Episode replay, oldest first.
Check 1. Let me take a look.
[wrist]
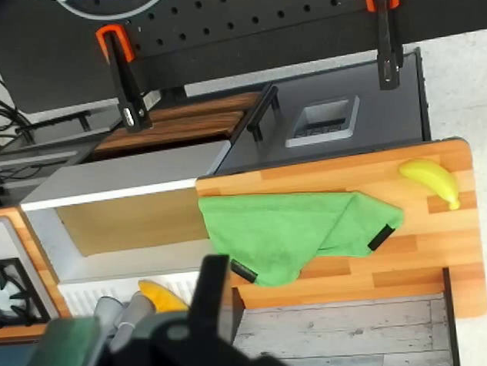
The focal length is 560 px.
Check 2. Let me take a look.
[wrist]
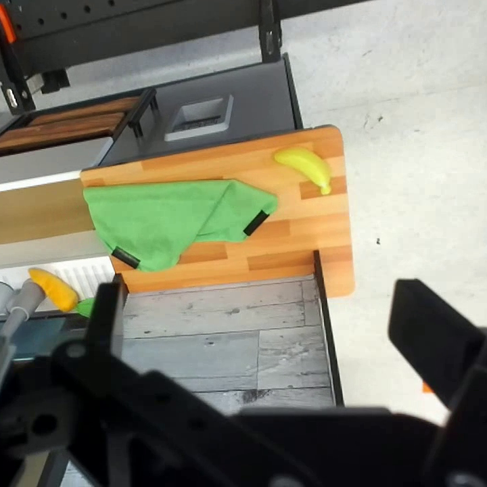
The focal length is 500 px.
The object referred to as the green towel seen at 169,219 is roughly 27 centimetres long.
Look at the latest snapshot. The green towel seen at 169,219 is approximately 11 centimetres in width.
